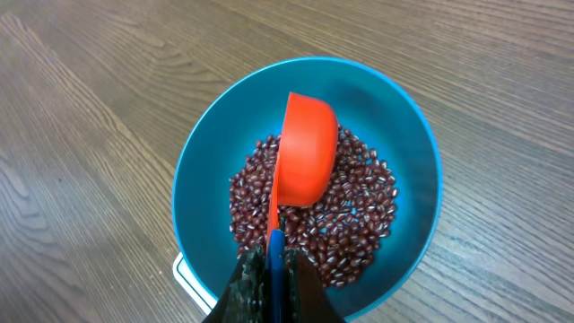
Depth of the point at (x=22, y=16) from the viewer?
approx. 58.4 cm

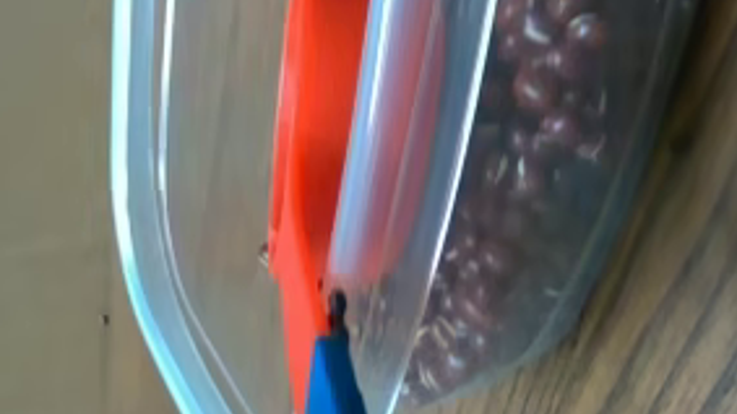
Depth of the point at (x=14, y=363) from the viewer?
approx. 56.0 cm

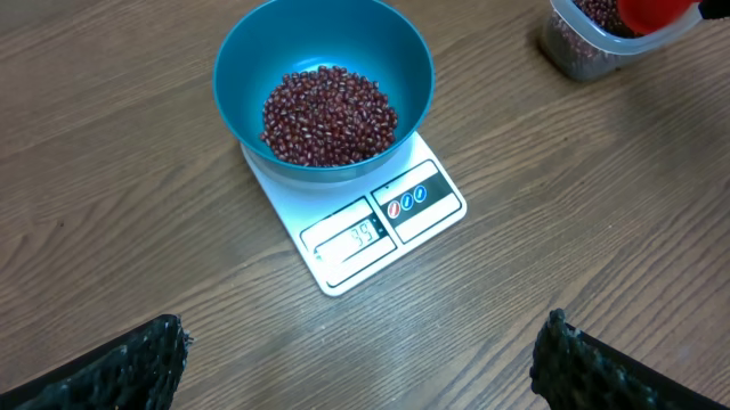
Depth of the point at (x=668, y=103) from the viewer?
approx. 41.1 cm

